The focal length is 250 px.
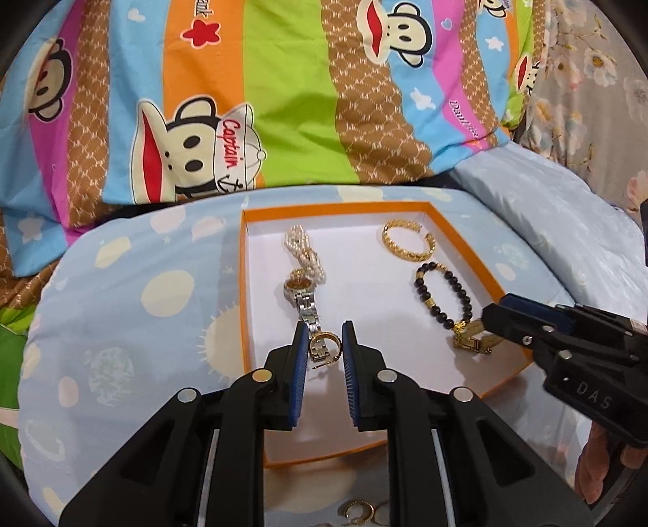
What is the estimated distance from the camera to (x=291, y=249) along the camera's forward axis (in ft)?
0.745

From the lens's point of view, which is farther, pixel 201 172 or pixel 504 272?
pixel 201 172

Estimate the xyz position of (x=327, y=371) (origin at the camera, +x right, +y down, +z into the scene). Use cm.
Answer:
(0.2, 7.1, 15.2)

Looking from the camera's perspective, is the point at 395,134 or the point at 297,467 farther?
the point at 395,134

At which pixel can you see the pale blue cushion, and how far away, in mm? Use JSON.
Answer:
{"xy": [122, 304], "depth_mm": 163}

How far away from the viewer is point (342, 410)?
13.4 cm

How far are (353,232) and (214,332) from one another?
0.541 feet

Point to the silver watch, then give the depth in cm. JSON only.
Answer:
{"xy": [302, 302], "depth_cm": 17.9}

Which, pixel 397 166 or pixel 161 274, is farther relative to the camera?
pixel 397 166

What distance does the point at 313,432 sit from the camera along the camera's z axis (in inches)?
4.83

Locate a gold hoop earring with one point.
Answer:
(324, 345)

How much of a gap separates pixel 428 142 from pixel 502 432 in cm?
44.3

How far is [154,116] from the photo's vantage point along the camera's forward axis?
0.240m

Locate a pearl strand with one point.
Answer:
(304, 251)

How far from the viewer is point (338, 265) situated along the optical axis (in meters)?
0.222

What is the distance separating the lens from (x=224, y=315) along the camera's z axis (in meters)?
0.175

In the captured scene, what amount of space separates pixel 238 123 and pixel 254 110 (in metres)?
0.032

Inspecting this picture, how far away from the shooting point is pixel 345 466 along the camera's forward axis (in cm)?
10.7

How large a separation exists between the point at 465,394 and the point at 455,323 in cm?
13.3

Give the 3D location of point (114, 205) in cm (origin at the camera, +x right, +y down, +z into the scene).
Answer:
(-32.4, -9.0, 27.6)

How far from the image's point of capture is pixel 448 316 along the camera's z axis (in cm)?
19.0
